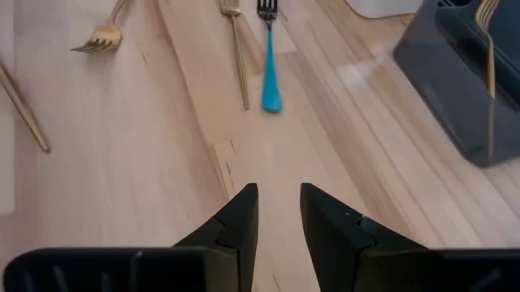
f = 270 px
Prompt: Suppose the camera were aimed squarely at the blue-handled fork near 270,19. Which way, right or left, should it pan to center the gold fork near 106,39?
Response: Left

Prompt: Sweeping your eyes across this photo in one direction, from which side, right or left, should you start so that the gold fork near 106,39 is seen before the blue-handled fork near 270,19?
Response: Left

